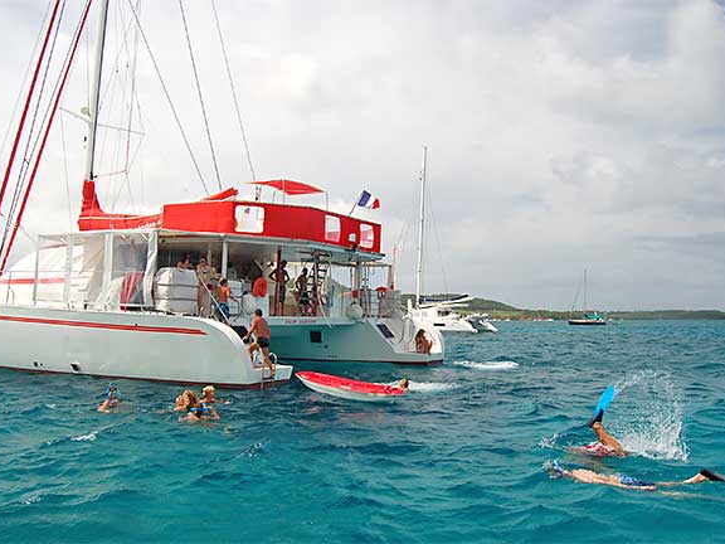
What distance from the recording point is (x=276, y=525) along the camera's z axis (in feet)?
21.7

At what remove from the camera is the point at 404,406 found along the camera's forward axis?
45.6ft

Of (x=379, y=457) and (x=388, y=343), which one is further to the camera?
(x=388, y=343)

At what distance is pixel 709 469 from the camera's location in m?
8.93

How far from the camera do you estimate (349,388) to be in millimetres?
14543

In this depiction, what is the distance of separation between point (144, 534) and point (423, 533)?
2.82 m

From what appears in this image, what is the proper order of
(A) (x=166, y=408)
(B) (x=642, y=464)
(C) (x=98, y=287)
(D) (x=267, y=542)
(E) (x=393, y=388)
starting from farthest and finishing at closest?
1. (C) (x=98, y=287)
2. (E) (x=393, y=388)
3. (A) (x=166, y=408)
4. (B) (x=642, y=464)
5. (D) (x=267, y=542)

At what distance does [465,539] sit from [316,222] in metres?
12.8

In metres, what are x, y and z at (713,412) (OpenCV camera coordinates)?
(8.03, 3.21, 14.15)

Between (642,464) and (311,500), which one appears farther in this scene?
(642,464)

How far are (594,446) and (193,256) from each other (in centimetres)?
1566

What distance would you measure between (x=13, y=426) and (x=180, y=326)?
401cm

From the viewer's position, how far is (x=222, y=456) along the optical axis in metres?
9.26

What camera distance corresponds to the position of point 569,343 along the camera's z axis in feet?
152

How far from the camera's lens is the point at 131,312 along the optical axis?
14.8m

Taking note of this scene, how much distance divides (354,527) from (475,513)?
1.42 metres

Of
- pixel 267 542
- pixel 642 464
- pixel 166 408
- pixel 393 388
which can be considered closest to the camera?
pixel 267 542

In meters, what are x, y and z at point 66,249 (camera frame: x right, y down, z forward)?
(-8.69, -0.64, 18.58)

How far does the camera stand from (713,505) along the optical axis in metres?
7.27

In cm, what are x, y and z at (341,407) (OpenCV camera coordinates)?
(-45, 293, 1356)

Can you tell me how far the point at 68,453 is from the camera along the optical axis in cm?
931

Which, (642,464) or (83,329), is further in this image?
(83,329)

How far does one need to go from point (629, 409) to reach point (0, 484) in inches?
492
